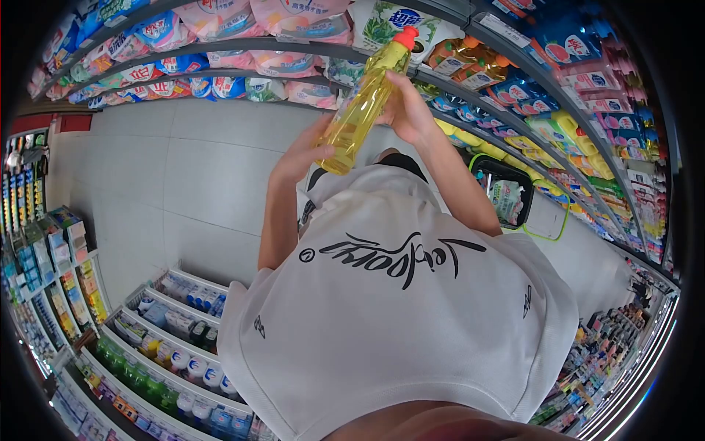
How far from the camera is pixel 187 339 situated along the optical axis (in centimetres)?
106.7

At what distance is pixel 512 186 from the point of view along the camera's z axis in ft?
3.648

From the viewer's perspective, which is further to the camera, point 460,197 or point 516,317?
point 460,197

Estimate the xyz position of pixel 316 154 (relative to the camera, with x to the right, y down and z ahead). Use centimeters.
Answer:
(-3.8, -9.8, 30.1)

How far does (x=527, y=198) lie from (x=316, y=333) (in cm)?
150.2

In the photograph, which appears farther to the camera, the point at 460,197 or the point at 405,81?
the point at 460,197

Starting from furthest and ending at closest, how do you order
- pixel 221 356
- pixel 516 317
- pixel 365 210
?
pixel 365 210 → pixel 221 356 → pixel 516 317

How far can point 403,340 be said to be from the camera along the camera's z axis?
6.07 inches

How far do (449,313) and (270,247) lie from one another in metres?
0.336

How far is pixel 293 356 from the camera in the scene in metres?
0.165

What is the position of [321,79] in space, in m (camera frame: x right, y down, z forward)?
(-0.095, -0.640, 0.831)

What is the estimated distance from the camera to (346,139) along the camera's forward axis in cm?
32.1

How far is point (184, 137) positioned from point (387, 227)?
183.0 cm

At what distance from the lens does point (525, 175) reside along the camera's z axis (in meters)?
1.018

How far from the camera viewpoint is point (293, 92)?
3.509 ft

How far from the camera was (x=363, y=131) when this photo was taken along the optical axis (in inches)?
11.90

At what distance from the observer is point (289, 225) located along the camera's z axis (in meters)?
0.418

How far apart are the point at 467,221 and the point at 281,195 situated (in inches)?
13.23

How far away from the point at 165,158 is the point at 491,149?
7.755 ft

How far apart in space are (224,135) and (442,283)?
169.9 cm

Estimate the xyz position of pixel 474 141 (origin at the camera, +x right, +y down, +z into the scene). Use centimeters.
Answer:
(74.7, -48.4, 106.7)

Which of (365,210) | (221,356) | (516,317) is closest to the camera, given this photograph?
(516,317)

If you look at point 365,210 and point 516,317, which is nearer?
point 516,317
